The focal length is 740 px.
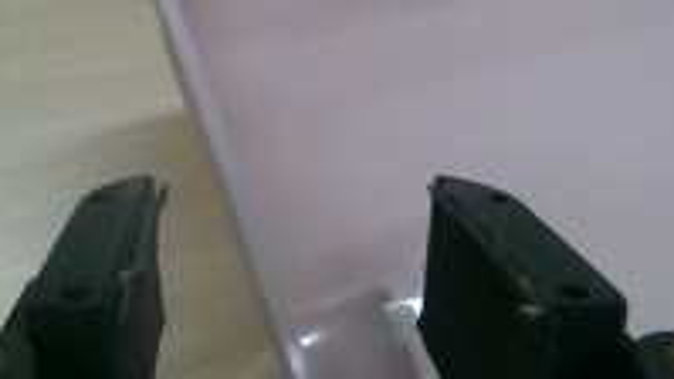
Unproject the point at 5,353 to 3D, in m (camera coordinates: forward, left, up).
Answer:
(0.065, 0.031, -0.016)

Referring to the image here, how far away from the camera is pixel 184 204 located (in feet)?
0.668

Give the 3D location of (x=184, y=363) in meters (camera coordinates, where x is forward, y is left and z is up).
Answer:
(0.194, 0.041, -0.047)

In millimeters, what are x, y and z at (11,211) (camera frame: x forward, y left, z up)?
(186, 87, -6)

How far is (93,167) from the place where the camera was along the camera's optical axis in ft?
0.644

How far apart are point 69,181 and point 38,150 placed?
12 mm

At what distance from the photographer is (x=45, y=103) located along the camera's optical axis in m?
0.195

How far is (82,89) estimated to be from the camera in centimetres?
20.0

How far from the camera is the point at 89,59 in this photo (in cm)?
20.2

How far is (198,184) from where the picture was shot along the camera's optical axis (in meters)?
0.206

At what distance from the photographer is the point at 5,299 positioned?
180 mm

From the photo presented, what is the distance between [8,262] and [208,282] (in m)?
0.054

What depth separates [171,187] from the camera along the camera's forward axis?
203 mm

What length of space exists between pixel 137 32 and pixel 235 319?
0.289ft

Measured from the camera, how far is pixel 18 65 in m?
0.195
